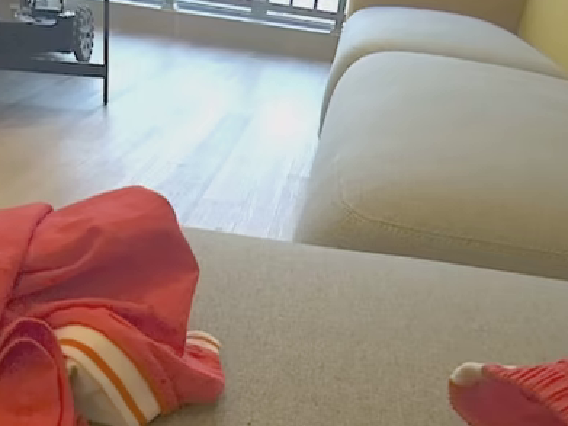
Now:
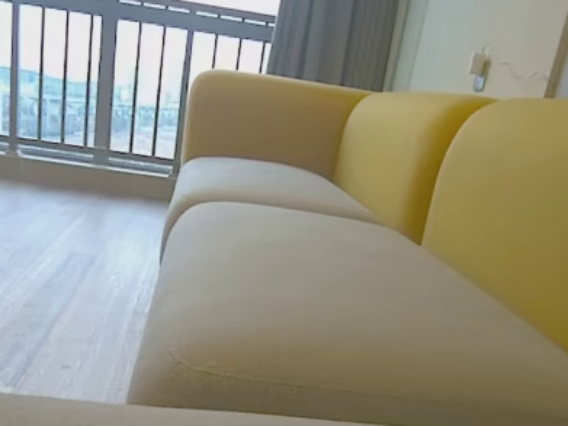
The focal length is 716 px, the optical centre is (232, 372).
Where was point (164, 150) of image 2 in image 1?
[328, 3]
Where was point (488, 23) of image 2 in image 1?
out of view
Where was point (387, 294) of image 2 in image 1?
out of view
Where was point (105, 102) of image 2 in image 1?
out of view
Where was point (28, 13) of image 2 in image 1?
out of view
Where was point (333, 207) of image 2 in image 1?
[518, 60]
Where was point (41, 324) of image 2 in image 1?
[195, 183]
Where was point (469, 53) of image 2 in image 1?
out of view
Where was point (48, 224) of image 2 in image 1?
[202, 82]
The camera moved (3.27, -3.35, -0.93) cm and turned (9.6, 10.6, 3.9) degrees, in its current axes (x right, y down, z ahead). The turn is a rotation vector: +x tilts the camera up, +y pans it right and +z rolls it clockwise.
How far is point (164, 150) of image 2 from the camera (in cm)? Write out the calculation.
Same point in image 1: (328, 3)
Lens distortion: small
Without the rotation = (328, 3) rotated by (-9.6, -10.6, -3.9) degrees = (173, 145)
Disparity in x = 173 - 164 = 9 px, too small to triangulate
Depth by eye ~ 364.1 cm
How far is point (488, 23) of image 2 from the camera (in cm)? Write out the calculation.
Same point in image 1: out of view, so can't triangulate
Depth by eye ~ 218.2 cm
